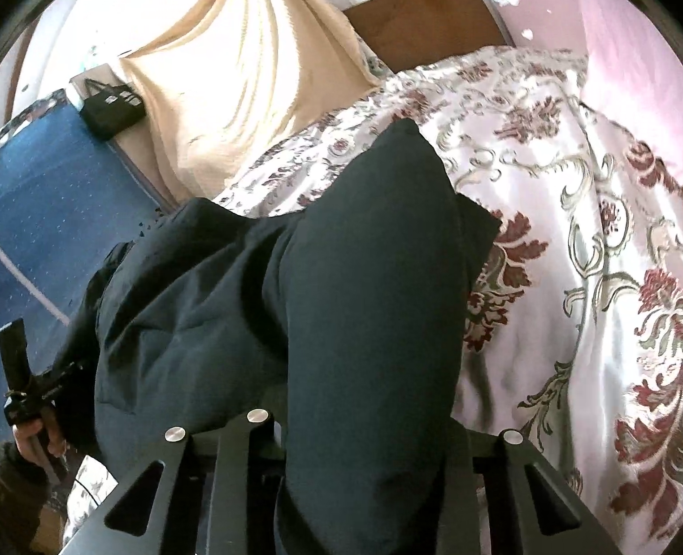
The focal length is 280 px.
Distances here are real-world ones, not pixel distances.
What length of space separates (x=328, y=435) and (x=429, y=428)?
0.027 metres

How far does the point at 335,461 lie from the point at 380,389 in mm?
23

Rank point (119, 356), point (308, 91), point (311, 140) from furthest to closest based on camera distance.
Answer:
point (308, 91) → point (311, 140) → point (119, 356)

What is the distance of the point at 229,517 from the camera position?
37 millimetres

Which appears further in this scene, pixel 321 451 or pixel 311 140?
pixel 311 140

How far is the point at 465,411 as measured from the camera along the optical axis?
15.2 cm

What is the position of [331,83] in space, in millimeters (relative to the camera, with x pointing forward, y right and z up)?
(1049, -43, 901)

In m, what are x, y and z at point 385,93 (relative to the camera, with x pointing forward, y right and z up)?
(0.966, 0.185, 0.779)

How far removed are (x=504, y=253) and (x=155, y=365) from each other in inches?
11.25

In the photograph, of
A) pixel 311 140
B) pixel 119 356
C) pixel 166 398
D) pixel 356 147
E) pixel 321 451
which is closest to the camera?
pixel 321 451

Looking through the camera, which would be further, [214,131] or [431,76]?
[214,131]

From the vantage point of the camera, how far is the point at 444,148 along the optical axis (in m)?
0.386

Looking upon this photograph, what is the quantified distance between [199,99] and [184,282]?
4.521 feet

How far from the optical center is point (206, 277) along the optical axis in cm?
17.6

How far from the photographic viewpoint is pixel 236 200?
2.223 ft

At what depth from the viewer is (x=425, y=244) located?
3.56 inches

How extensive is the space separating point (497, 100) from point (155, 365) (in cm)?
69.3

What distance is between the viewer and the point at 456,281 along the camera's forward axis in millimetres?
86

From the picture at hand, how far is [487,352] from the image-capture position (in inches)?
6.78

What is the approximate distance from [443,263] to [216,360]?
0.396 ft

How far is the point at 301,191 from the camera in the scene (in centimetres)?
52.6

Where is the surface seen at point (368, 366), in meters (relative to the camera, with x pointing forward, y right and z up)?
(0.072, 0.007, -0.024)

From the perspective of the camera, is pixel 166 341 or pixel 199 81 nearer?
pixel 166 341
